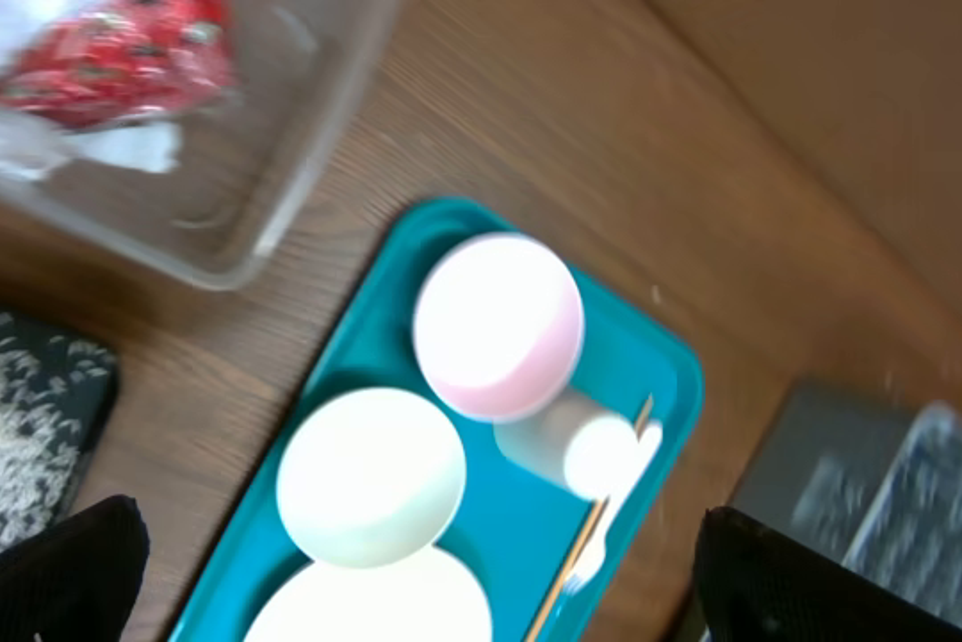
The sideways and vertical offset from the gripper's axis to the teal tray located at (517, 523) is 3 inches right and 11 inches down.
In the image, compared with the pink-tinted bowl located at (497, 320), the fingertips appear lower.
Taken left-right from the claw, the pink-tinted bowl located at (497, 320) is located 2 inches right.
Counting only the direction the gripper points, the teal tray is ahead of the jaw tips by 11 inches.
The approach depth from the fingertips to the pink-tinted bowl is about 12 inches.
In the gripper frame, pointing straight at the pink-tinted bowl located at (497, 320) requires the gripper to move down.
